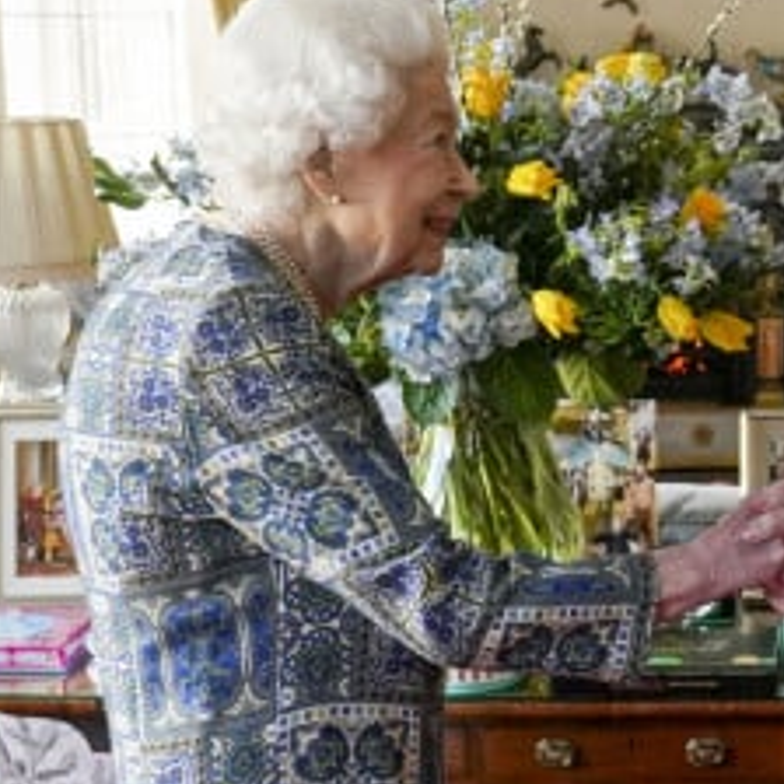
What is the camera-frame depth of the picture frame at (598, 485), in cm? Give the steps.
Edge pixels: (611, 405), (611, 552)
Real size across the view ≈ 19.2 cm
Size in the image = 552 - 405 = 147 px
Focal length ≈ 2340 px
Depth = focal length · real size / size in the image = 2340 · 19.2 / 147 = 305.6 cm
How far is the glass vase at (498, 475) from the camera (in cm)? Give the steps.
Edge pixels: (420, 490), (571, 491)
Real size across the view ≈ 18.8 cm
Size in the image = √((571 - 420)² + (491 - 490)²) = 151 px
Depth = focal length · real size / size in the image = 2340 · 18.8 / 151 = 291.3 cm
